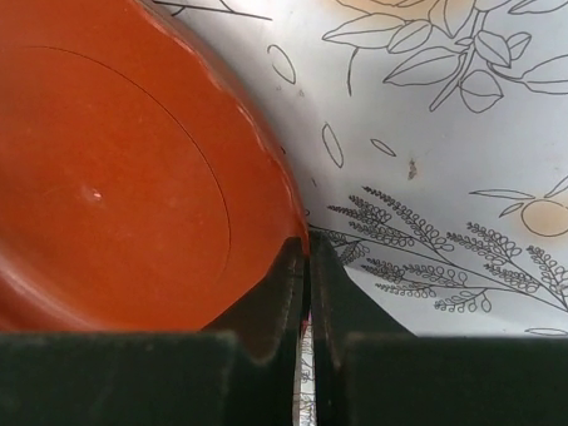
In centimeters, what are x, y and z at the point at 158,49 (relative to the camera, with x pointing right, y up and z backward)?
(-3.3, 4.3, -13.0)

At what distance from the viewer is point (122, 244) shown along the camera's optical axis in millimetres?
186

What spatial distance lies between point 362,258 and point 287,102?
0.052 m

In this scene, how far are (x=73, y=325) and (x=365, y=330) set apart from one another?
0.583ft

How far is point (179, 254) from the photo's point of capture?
17.6 centimetres

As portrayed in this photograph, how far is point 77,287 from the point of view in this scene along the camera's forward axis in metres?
0.214

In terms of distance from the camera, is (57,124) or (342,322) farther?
(57,124)

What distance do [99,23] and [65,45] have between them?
0.017m

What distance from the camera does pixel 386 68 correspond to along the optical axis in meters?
0.110

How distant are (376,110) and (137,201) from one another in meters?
0.092

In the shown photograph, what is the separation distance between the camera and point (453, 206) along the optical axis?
12.3 centimetres

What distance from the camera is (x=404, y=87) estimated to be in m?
0.111

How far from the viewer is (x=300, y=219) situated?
13.5cm

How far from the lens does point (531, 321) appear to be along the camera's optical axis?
13.4 cm

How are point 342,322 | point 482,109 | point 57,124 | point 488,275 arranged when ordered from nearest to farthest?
point 342,322
point 482,109
point 488,275
point 57,124

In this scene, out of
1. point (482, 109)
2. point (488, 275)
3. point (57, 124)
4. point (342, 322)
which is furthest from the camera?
point (57, 124)

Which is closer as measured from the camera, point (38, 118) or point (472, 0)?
point (472, 0)

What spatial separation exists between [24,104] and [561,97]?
160mm

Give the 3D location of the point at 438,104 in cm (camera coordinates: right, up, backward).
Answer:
(3.5, 2.5, -11.0)

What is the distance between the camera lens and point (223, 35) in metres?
0.123

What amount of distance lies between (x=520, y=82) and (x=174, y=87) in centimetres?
8.8

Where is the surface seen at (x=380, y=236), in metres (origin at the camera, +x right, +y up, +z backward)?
(0.028, -0.007, -0.139)
